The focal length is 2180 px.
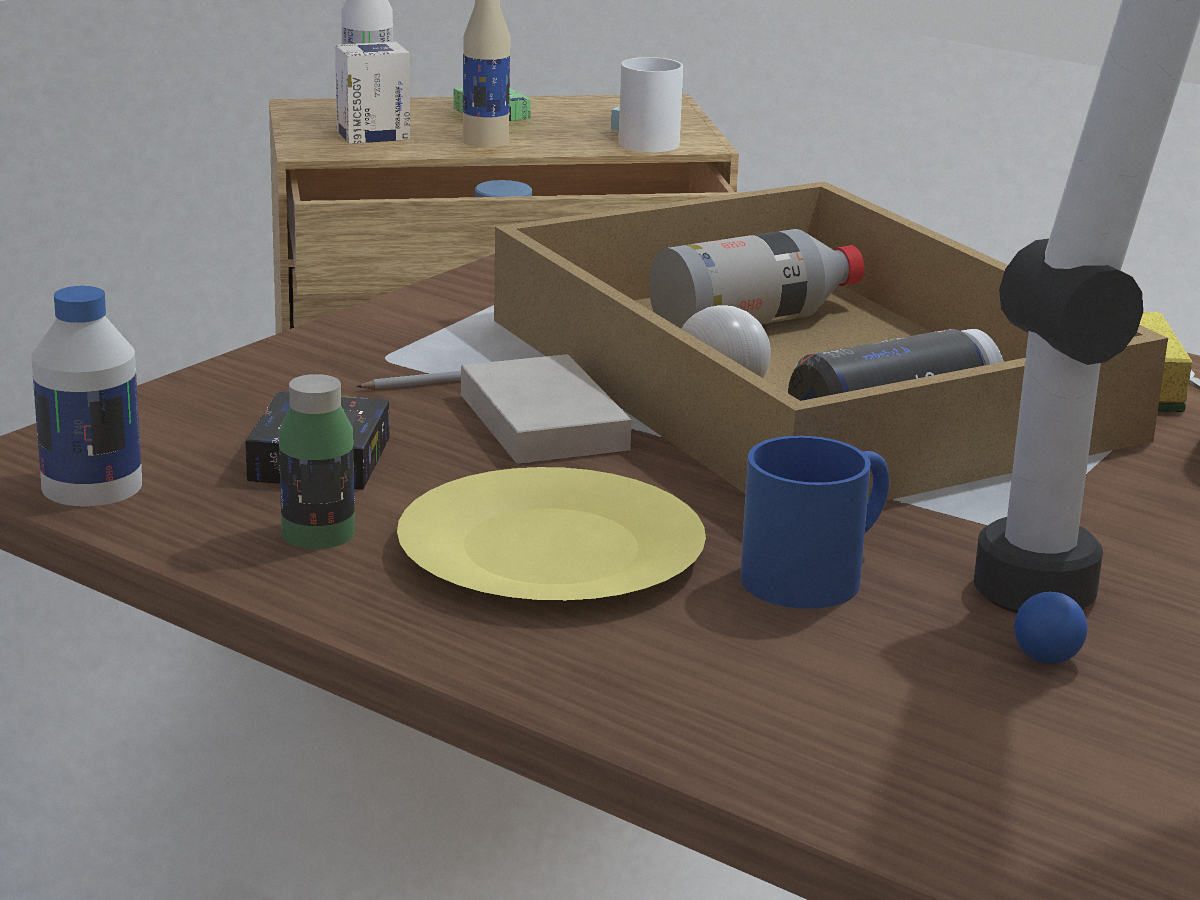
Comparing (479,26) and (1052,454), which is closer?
(1052,454)

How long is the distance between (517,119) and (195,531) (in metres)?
1.711

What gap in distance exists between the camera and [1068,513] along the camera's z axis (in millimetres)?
1227

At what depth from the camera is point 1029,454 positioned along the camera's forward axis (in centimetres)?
121.8

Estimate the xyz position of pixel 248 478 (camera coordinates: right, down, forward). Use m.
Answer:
(-0.222, 0.018, 1.374)

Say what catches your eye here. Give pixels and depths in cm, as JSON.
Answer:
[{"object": "box", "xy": [545, 409], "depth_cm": 143.8}, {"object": "bottle", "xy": [751, 276], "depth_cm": 161.1}]

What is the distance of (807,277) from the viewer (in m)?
1.634

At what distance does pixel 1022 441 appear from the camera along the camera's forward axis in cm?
122.0

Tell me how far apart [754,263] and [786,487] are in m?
0.433

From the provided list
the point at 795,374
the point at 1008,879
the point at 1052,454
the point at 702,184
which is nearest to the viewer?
the point at 1008,879

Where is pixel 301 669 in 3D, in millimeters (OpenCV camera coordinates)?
(-164, 121, 1199)

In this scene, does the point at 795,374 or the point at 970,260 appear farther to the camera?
the point at 970,260

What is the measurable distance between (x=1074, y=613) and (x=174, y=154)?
418.7 centimetres

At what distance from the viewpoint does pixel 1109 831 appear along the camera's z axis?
3.400 ft

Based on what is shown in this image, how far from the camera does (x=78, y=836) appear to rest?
2492 millimetres

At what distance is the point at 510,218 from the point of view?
104.46 inches

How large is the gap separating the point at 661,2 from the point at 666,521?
571.8 cm

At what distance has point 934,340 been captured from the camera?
1.457m
